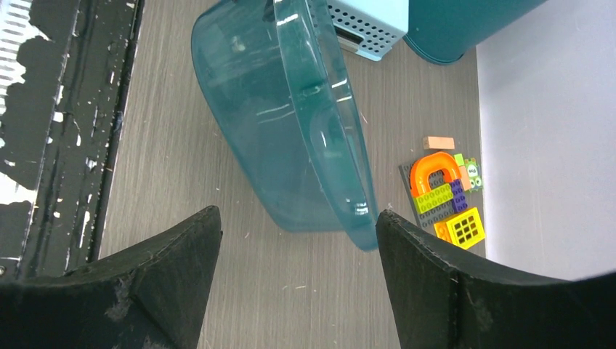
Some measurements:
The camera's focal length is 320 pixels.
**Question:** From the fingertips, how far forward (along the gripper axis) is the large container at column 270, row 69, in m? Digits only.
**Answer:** 0.074

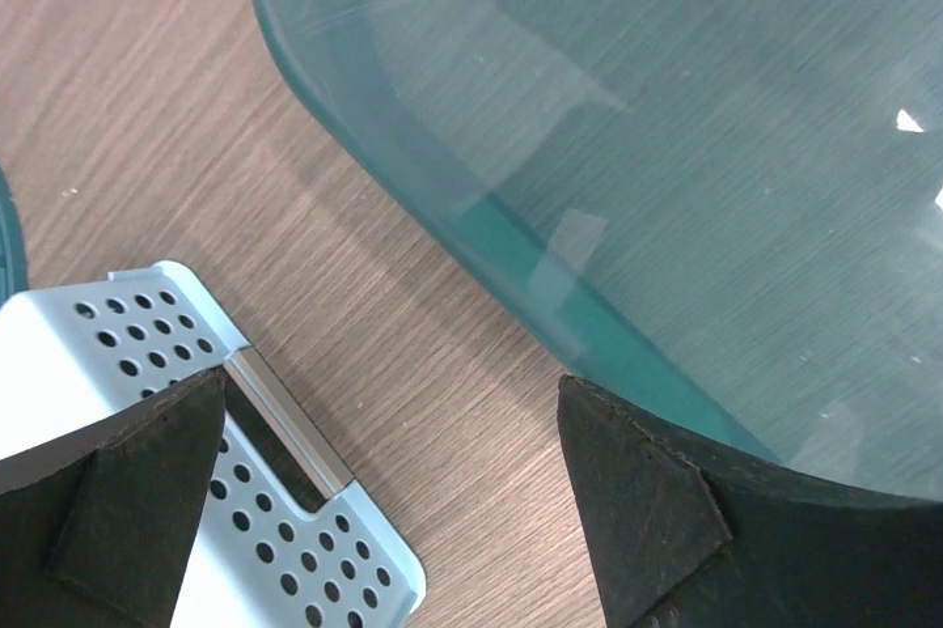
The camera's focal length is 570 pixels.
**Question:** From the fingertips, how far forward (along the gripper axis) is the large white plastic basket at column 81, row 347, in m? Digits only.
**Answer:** 0.042

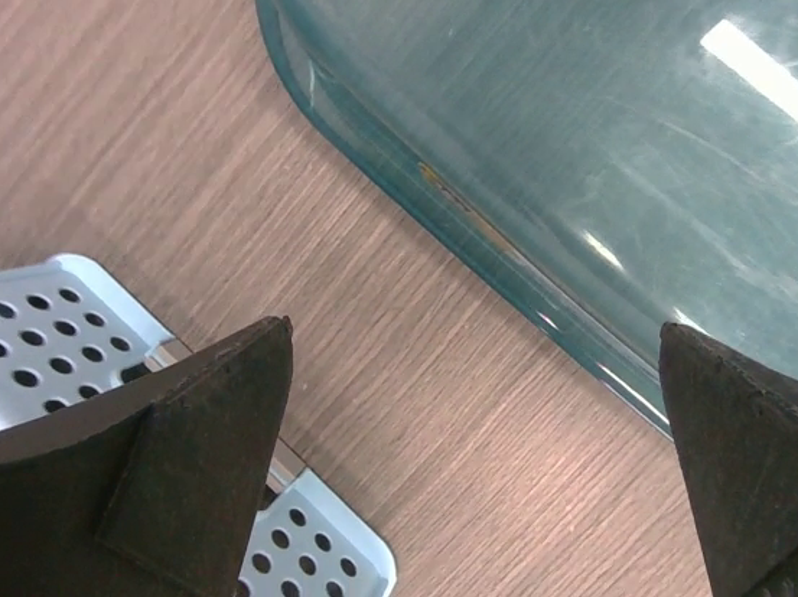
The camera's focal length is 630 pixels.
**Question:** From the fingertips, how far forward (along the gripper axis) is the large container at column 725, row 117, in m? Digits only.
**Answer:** 0.118

